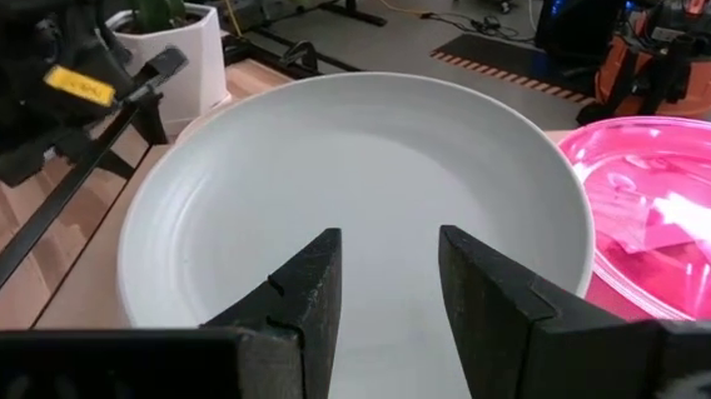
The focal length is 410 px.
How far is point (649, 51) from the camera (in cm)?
168.7
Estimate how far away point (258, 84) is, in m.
0.67
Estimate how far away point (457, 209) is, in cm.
19.7
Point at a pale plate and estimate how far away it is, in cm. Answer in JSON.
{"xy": [358, 186], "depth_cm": 21.0}
